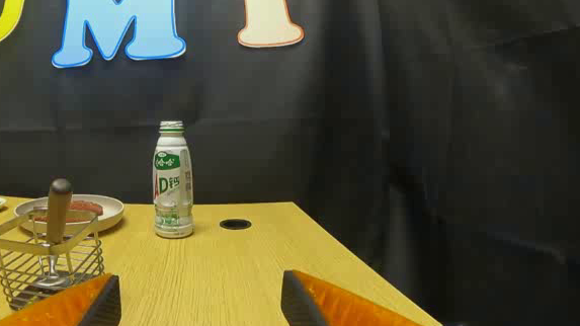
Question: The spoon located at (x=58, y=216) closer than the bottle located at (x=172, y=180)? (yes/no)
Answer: Yes

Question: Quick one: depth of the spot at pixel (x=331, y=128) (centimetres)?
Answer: 80.5 cm

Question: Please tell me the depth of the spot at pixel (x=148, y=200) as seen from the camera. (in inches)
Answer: 28.6 in

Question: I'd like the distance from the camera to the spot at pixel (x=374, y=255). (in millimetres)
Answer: 818 mm

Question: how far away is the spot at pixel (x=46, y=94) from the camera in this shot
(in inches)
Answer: 24.9 in

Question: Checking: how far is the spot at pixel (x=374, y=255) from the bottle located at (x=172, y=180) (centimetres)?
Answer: 58.6 cm

